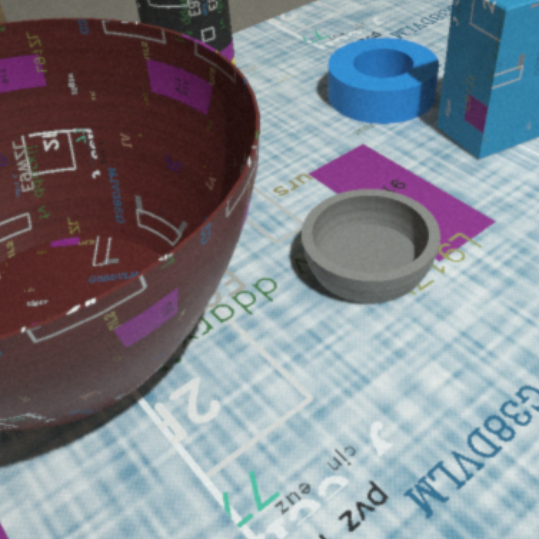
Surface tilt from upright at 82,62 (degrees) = 15°
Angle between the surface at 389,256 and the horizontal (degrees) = 0°
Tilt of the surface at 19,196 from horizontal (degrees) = 59°
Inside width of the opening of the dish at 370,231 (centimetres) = 4.5 cm
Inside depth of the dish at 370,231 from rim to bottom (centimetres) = 1.4 cm
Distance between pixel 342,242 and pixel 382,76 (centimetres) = 14.1 cm
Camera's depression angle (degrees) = 45°
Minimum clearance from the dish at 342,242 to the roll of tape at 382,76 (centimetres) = 7.6 cm
